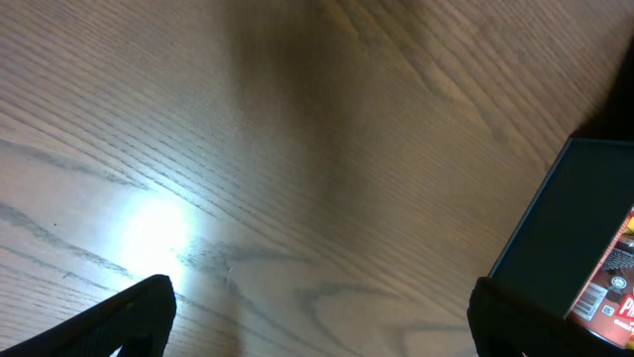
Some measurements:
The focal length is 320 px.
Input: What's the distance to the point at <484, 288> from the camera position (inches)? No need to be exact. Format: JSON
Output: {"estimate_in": 3}
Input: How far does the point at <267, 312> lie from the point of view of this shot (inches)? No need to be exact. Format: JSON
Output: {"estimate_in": 11}
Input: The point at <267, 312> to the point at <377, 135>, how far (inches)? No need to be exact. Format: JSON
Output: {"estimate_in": 7}
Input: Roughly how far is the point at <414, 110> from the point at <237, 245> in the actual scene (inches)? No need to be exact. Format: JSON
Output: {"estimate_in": 7}
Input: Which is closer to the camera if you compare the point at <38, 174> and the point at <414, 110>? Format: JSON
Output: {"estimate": "point at <38, 174>"}
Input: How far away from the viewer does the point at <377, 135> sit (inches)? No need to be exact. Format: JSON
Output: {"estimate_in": 11}
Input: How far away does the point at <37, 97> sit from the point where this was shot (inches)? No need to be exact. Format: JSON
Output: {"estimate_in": 8}
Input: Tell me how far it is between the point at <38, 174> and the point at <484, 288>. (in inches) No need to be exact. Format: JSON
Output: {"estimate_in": 11}
